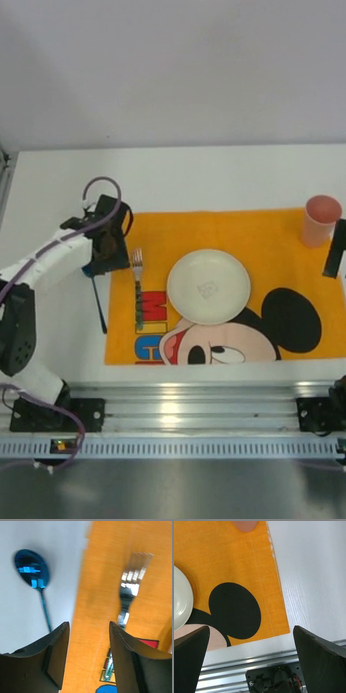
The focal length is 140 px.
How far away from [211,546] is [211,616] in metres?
0.189

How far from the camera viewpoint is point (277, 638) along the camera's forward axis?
398mm

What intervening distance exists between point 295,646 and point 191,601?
30.8 centimetres

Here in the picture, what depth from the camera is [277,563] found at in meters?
0.374

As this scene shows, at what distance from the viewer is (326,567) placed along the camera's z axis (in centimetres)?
37.4

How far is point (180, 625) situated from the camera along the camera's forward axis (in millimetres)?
377

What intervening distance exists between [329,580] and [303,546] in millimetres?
113

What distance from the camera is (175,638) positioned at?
15.77 inches

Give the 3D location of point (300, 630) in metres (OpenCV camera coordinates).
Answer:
(0.037, 0.022, 0.130)

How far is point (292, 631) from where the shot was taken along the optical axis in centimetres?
39.5

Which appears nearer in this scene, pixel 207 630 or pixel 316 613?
pixel 207 630

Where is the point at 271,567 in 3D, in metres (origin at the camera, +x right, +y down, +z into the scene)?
(0.031, -0.105, 0.373)

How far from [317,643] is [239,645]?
1.091 feet

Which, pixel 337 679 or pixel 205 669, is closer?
pixel 337 679

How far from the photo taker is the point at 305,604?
38.5 centimetres

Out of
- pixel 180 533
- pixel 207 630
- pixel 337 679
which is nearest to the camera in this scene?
pixel 337 679

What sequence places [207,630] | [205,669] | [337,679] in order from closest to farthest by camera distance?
[337,679] < [207,630] < [205,669]

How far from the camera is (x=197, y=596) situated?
38.4cm

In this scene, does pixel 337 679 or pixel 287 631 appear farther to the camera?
pixel 287 631

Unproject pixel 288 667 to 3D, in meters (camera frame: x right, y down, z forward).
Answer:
(0.080, 0.171, 0.399)

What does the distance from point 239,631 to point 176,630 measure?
0.597 ft

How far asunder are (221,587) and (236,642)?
0.158m

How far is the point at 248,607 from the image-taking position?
0.386 meters
